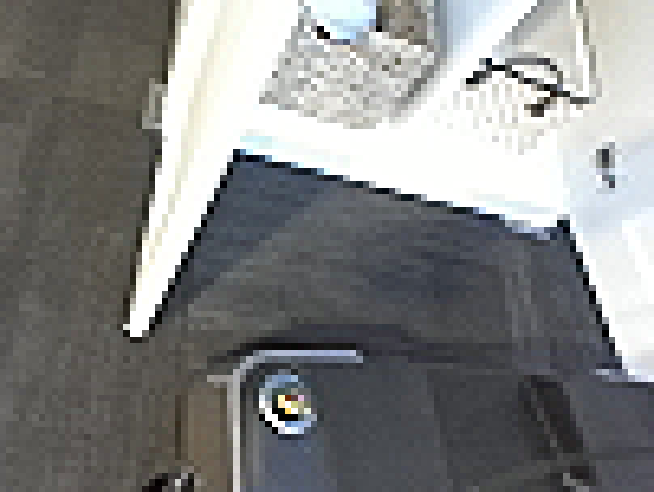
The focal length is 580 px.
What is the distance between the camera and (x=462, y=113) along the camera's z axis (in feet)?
3.53

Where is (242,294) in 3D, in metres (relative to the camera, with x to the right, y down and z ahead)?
(-0.133, 0.076, 0.897)

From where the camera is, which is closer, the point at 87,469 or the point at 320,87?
the point at 87,469

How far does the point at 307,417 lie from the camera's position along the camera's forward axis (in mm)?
558

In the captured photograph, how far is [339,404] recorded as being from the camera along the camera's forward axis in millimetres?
589

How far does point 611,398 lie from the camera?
0.74 m

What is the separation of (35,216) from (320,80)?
0.48m

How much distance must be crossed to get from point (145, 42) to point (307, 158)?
365 mm

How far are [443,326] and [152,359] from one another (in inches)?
19.84

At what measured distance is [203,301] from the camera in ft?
2.83

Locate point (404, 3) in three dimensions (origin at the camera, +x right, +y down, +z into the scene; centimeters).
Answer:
(12.3, -39.2, 95.7)

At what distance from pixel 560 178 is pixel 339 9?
656 mm

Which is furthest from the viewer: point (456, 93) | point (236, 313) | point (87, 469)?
point (456, 93)

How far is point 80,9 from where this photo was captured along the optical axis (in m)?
1.00

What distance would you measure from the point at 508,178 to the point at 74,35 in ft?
2.73

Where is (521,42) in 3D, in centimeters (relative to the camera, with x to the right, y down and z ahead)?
(39.6, -42.2, 124.9)

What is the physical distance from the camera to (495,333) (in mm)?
1076

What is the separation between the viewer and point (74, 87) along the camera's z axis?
927 mm

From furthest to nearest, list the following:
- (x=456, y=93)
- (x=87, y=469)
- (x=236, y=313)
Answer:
1. (x=456, y=93)
2. (x=236, y=313)
3. (x=87, y=469)

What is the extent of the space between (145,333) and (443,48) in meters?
0.60

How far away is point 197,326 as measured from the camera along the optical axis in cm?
84.3

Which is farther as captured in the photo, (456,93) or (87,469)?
(456,93)

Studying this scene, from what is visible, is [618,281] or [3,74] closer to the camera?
[3,74]
